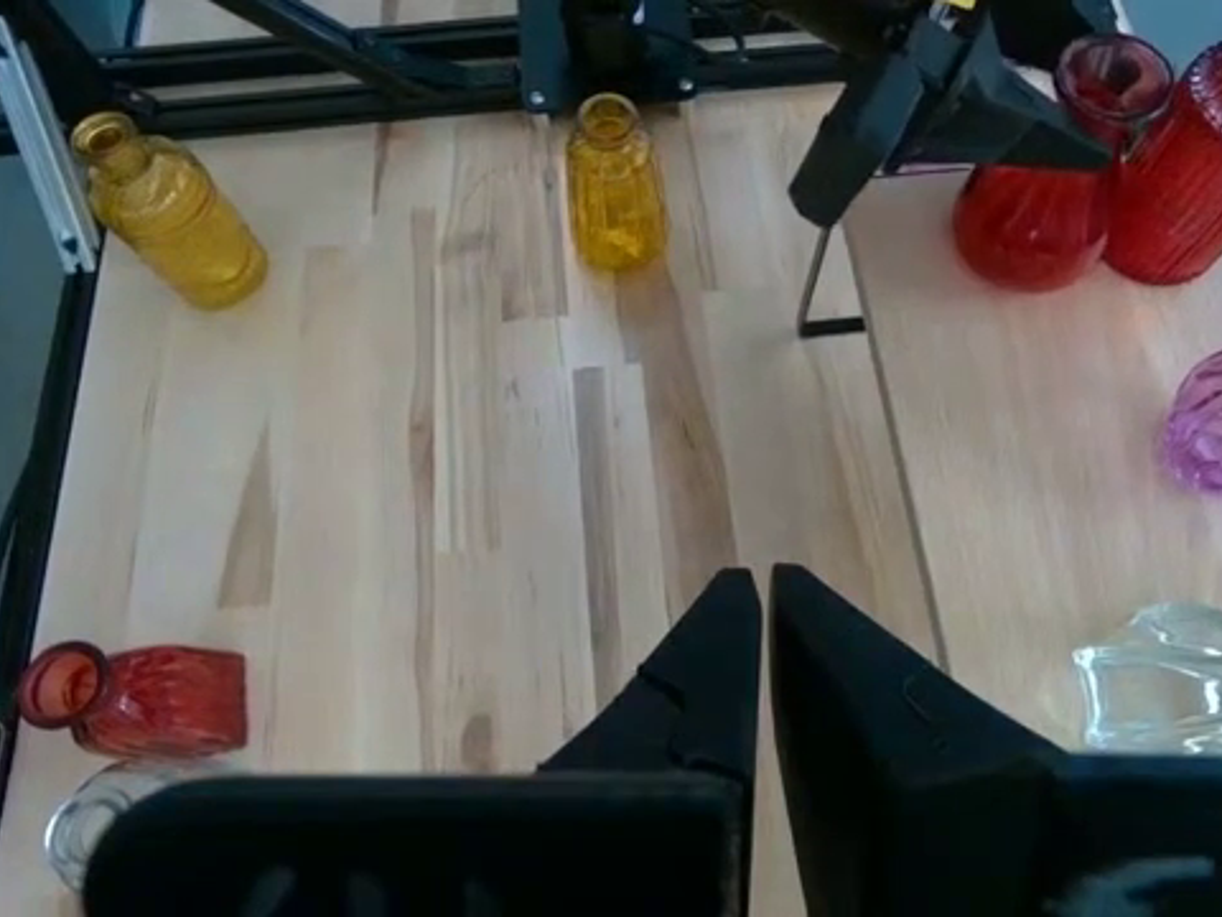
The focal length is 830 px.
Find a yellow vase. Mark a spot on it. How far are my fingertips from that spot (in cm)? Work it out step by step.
Where the fingertips would meet: at (760, 600), depth: about 10.9 cm
Yellow vase: at (164, 207), depth: about 46.6 cm
Ahead = object depth - fingertip depth = 46.6 - 10.9 = 35.7 cm
Right of the fingertips: about -30.4 cm
Down from the fingertips: about -16.1 cm
Total distance = sqrt(ahead^2 + right^2 + down^2) = sqrt(35.7^2 + (-30.4)^2 + (-16.1)^2) = 49.6 cm
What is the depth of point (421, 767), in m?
0.439
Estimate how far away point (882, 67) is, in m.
0.260
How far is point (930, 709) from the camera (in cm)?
6.7
